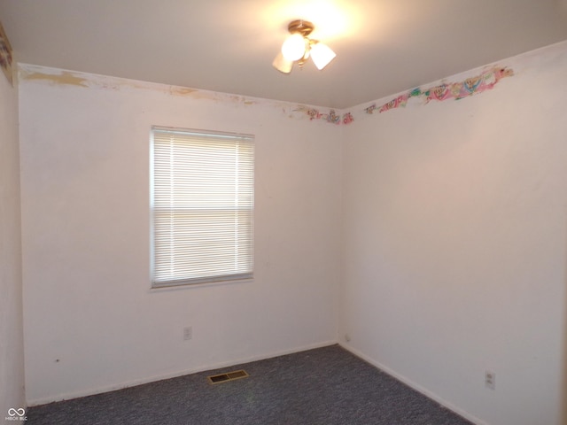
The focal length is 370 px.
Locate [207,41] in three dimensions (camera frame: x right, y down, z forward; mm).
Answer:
(-423, -957, 2047)

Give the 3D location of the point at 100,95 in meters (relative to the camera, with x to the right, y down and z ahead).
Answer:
(-1.35, -0.86, 2.70)

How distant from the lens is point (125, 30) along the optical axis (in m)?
1.93

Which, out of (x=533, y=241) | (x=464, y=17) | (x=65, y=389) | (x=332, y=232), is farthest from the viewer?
(x=332, y=232)

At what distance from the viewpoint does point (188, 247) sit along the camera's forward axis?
3.09 m

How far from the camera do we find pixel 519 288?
7.36 feet

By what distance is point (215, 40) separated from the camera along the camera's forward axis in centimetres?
204

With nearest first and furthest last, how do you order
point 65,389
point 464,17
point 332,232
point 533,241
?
point 464,17, point 533,241, point 65,389, point 332,232

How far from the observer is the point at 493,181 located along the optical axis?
238 centimetres

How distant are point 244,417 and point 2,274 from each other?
1.72 m

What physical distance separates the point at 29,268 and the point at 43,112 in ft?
3.58

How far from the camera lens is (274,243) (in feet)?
11.2

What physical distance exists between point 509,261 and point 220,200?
7.22 feet

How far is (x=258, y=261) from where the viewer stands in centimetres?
335

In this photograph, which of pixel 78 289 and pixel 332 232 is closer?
pixel 78 289

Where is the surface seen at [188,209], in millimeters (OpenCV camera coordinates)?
(-797, -26, 3068)

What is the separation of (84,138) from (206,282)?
1464 millimetres

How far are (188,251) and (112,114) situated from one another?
1.21 meters

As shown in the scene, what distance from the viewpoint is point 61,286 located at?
2639mm

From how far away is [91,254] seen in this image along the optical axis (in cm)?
271

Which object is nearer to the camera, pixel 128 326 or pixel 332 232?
pixel 128 326

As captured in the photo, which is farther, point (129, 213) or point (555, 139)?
point (129, 213)

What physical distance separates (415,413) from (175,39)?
9.44ft
